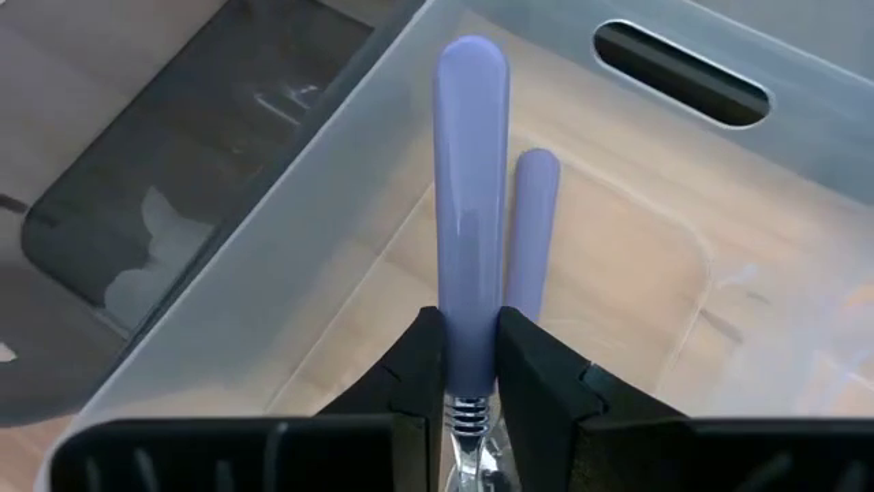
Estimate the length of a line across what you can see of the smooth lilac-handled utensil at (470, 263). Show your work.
Actual size: about 1.4 cm
Edges: (439, 263), (501, 263)
Apparent size = 501 - 439 = 62 px
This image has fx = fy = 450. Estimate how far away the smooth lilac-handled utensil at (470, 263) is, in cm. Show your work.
Distance = focal length * actual size / apparent size = 450 * 1.4 / 62 = 10.2 cm
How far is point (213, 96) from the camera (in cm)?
20.8
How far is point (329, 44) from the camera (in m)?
0.215
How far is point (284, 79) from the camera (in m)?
0.210
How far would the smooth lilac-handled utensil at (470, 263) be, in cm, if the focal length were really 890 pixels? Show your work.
Distance = focal length * actual size / apparent size = 890 * 1.4 / 62 = 20.1 cm
